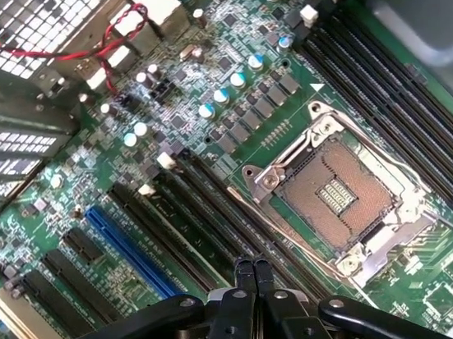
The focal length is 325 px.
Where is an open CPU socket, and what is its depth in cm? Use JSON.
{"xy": [340, 187], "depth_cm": 19.6}
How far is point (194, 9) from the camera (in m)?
0.199
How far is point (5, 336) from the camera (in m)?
0.213
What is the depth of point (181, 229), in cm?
18.9
